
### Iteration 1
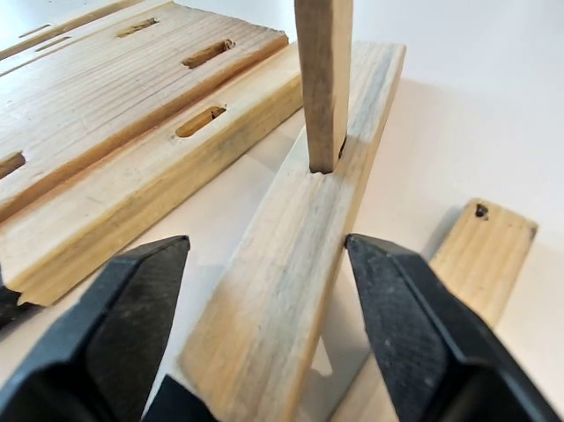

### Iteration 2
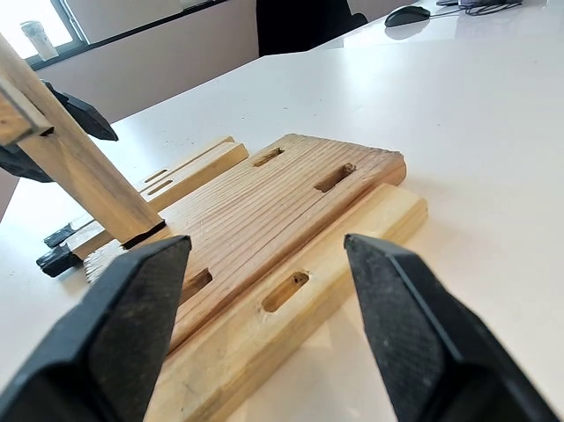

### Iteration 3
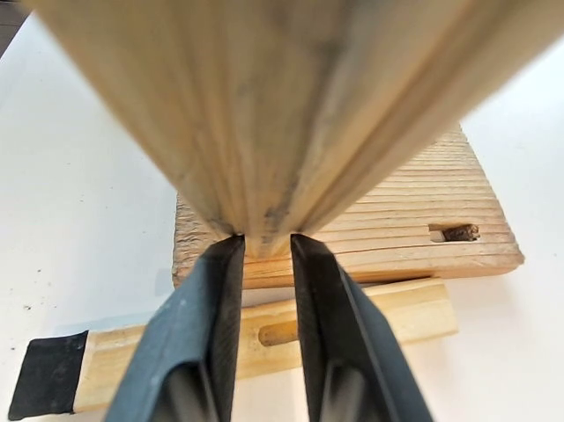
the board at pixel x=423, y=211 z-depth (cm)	18.0
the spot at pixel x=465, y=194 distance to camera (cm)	19.1
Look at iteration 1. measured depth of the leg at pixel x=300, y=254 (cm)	9.3
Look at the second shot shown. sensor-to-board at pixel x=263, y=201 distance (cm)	19.5
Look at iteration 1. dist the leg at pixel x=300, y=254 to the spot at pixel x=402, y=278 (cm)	3.6
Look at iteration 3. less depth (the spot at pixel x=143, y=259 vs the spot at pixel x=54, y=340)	spot at pixel x=54, y=340
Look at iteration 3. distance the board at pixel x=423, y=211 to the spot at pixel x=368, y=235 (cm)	4.5
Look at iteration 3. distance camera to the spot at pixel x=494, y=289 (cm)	19.3
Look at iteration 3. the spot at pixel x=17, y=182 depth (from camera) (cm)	18.1
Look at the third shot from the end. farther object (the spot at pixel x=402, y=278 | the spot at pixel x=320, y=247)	spot at pixel x=320, y=247
